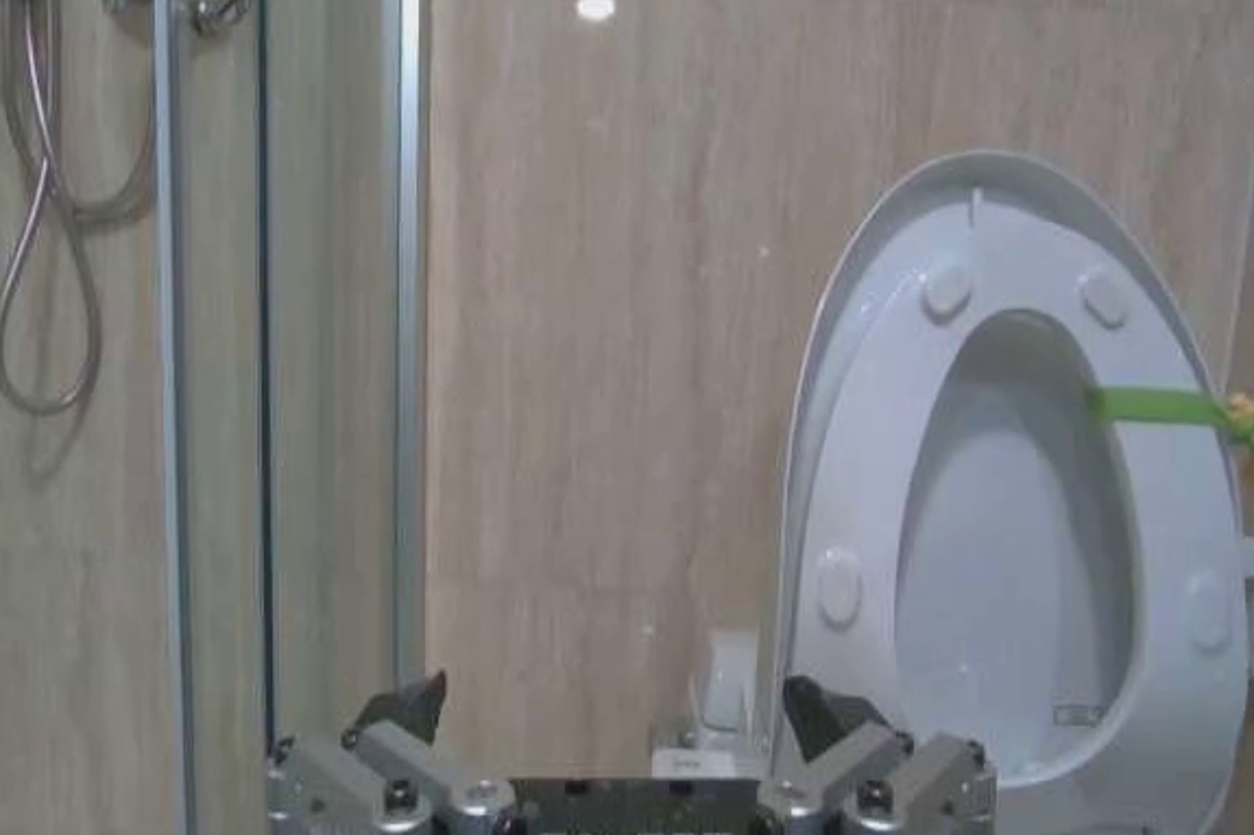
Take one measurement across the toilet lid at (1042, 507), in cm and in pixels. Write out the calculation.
Real size ≈ 38.9 cm
Endpoints: (787, 491), (1235, 520)
Size in the image = √((1235 − 787)² + (520 − 491)²) = 449 px
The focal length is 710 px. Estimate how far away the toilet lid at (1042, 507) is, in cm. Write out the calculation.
Distance = focal length × real size ÷ size in the image = 710 × 38.9 ÷ 449 = 61.5 cm
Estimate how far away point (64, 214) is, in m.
0.95
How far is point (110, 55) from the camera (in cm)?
93.6
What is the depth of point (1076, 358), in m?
0.64
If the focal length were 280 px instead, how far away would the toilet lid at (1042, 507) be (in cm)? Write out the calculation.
Distance = focal length × real size ÷ size in the image = 280 × 38.9 ÷ 449 = 24.3 cm
